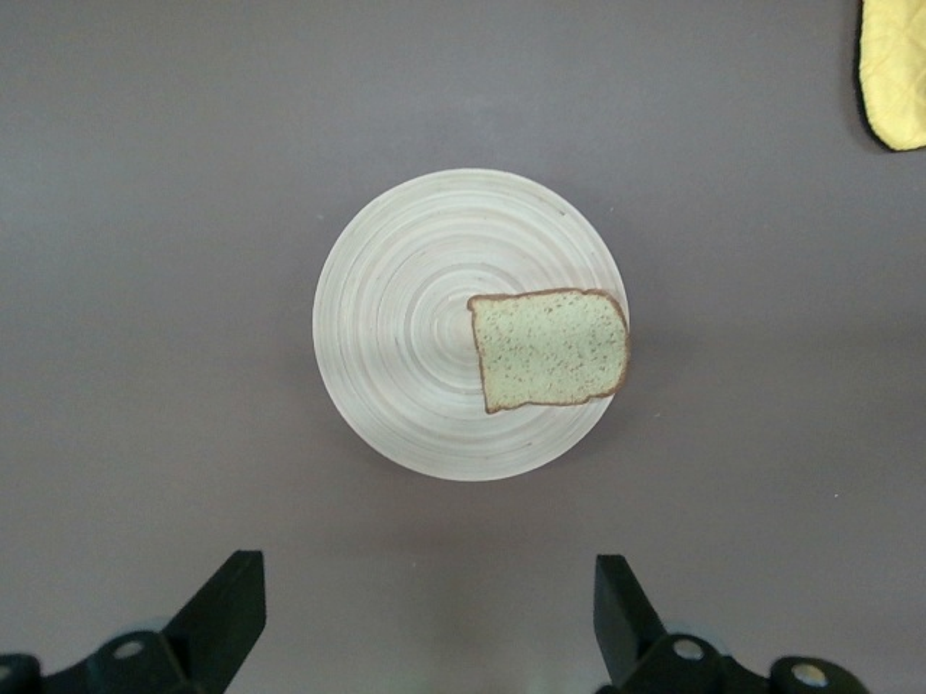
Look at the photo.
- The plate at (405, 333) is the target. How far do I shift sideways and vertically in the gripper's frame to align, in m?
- 0.051 m to the left and 0.047 m up
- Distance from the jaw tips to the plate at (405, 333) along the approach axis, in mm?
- roughly 398 mm
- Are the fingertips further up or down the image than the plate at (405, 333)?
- down
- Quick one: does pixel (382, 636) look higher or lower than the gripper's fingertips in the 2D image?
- lower
